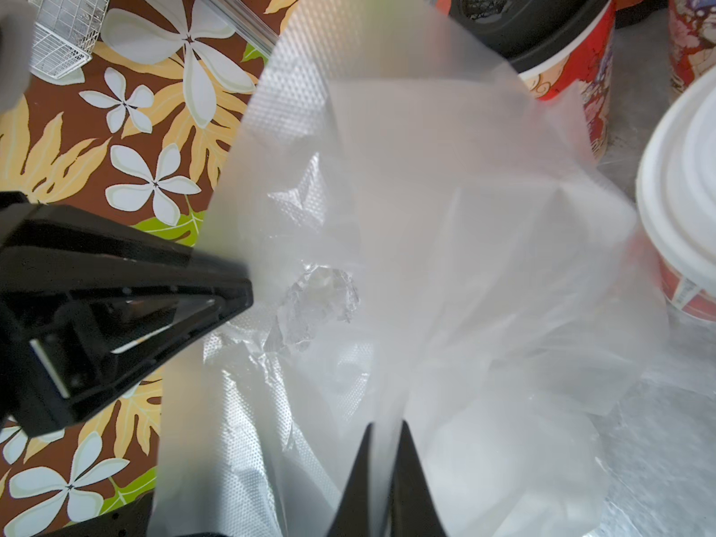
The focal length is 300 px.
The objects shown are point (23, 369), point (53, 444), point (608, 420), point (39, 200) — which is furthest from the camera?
point (53, 444)

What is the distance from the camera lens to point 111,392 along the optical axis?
0.436ft

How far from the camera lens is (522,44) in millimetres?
146

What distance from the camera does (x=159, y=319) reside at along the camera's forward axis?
153mm

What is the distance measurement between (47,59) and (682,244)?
2.193ft

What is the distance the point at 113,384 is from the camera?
133 millimetres

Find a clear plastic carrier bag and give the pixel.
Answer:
(439, 209)

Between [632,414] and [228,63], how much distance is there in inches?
32.54

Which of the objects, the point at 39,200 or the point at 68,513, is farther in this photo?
the point at 68,513

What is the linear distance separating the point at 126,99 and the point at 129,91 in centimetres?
1.3

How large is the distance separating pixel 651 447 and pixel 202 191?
29.23 inches

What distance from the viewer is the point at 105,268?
4.74 inches

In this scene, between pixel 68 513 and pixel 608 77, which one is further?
pixel 68 513

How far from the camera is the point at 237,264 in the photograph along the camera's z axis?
161 millimetres

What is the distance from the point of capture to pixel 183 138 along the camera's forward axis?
2.008 feet

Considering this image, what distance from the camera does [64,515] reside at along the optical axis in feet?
1.777

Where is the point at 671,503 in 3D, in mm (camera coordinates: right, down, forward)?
(212, 149, 189)

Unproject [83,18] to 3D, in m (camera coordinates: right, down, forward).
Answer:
(-0.327, -0.279, 0.383)
